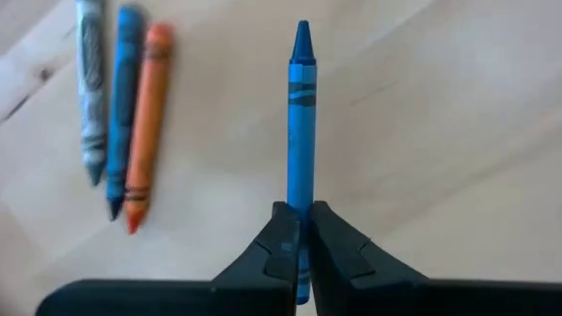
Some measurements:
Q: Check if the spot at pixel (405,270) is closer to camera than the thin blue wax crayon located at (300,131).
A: Yes.
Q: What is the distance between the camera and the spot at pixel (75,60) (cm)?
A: 13.5 centimeters.
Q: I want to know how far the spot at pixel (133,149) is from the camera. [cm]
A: 13.4 centimeters.
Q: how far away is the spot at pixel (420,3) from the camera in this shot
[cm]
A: 11.7 centimeters.
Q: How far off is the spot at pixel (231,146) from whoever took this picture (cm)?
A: 13.5 centimeters.
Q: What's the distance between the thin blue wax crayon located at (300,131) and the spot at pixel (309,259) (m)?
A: 0.037 meters.
